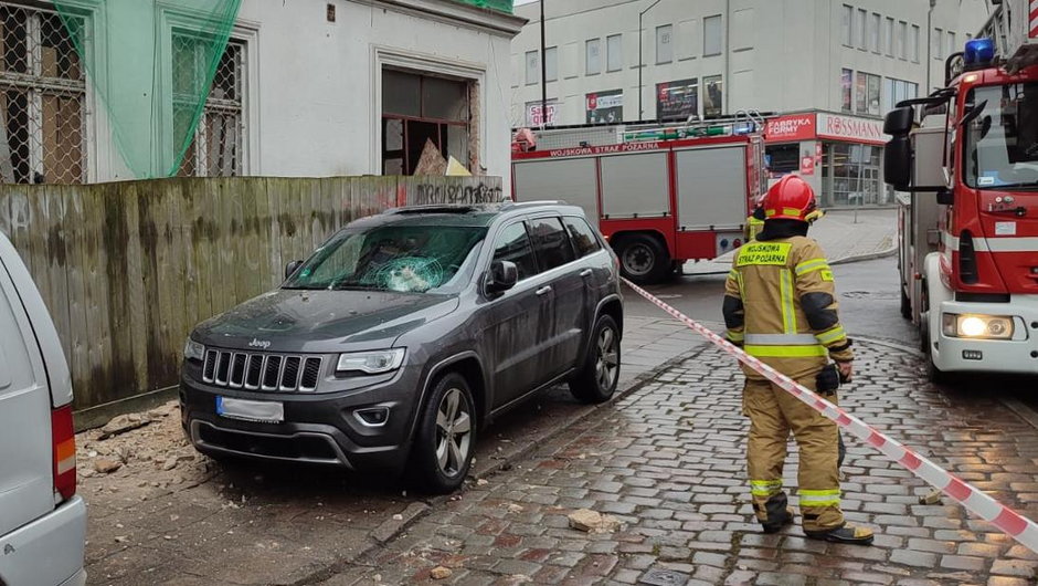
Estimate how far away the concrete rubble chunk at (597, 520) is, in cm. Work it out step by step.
Opposite edges: (567, 518), (621, 523)
Actual span ~ 28.4 cm
Span in pixels = sqrt((621 - 567)**2 + (523 - 518)**2) = 54 px
Focal length ~ 950 px
Depth = focal length * actual span / span in pixels = 950 * 28.4 / 54 = 499.6 cm
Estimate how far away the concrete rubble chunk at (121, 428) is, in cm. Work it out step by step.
Opposite edges: (97, 437), (152, 418)
Actual span ~ 41.2 cm
Span in pixels = sqrt((152 - 97)**2 + (437 - 418)**2) = 58 px
Depth = focal length * actual span / span in pixels = 950 * 41.2 / 58 = 674.8 cm
